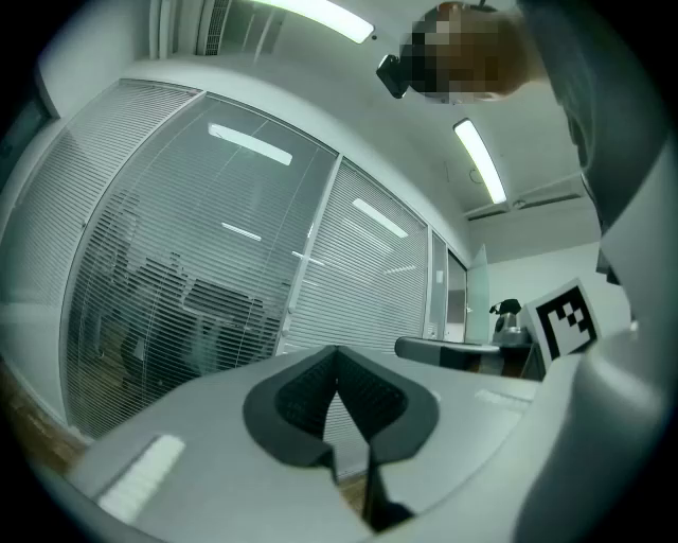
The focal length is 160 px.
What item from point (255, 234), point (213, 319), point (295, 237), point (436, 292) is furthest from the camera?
point (436, 292)

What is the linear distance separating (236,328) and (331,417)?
675mm

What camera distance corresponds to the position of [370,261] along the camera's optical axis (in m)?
1.01

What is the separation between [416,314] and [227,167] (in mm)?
1571

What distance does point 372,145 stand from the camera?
4.196 ft

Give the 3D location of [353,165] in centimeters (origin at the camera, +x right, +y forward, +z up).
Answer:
(11.6, 109.2, 79.8)

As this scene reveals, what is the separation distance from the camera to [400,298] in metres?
1.10

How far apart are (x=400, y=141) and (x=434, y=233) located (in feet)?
4.14

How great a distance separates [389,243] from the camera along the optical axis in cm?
114.5

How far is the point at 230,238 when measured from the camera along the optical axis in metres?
0.62

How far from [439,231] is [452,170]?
1402 mm

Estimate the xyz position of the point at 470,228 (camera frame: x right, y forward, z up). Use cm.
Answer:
(258.2, 253.7, 81.5)

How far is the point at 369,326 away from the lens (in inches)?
36.24

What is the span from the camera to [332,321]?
0.81m

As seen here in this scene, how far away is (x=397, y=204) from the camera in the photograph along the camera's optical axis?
4.293 feet

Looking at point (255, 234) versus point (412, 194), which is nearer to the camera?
point (255, 234)

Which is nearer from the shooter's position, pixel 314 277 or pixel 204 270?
pixel 204 270

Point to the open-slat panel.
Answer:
(179, 309)
